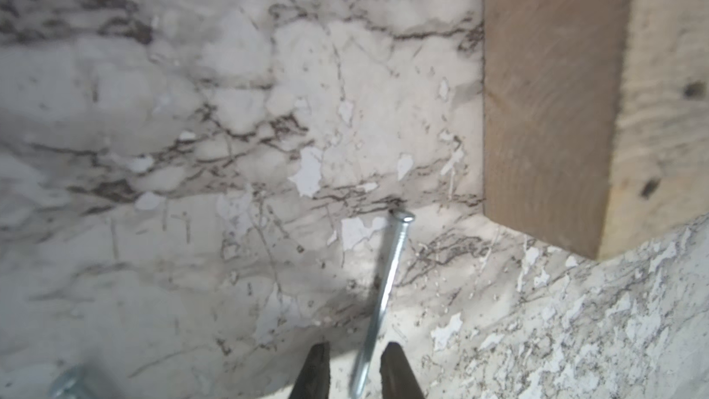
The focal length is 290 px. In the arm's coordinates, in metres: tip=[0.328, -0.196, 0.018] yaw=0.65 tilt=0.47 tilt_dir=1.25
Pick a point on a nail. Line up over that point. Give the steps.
Nail: pixel (387, 282)
Going straight down, the gripper lands at: (344, 344)
Error right in the picture ≈ 0.015 m
Error up in the picture ≈ 0.019 m
Picture right, in the arm's axes = (cos(yaw), sin(yaw)) = (cos(0.65), sin(0.65)) = (0.796, 0.605)
Picture up, in the arm's axes = (-sin(yaw), cos(yaw)) = (-0.605, 0.796)
Move = error right × picture right + error up × picture up = 0.015 × (0.796, 0.605) + 0.019 × (-0.605, 0.796) = (0.000, 0.024) m
Target = tip + move = (0.328, -0.196) + (0.000, 0.024) = (0.328, -0.172) m
Distance to move = √(0.000² + 0.024²) = 0.024 m
Already lined up (within 0.02 m)? 0.024 ≥ 0.02, so no
